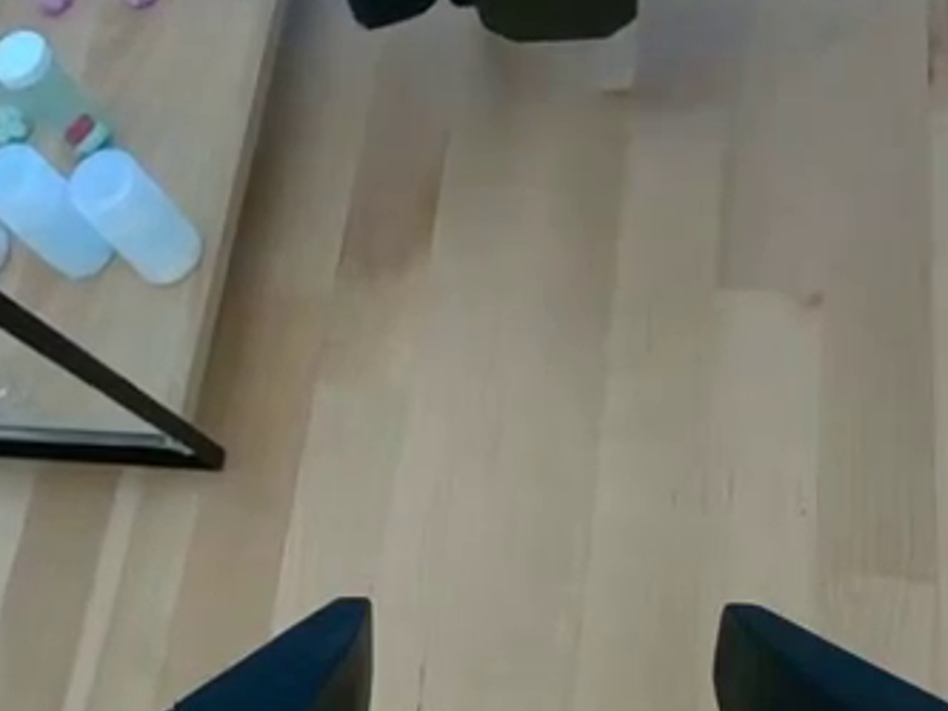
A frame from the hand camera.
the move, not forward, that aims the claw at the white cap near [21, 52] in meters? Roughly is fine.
Just 0.21 meters left and 0.10 meters up.

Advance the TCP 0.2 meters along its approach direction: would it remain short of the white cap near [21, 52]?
Yes

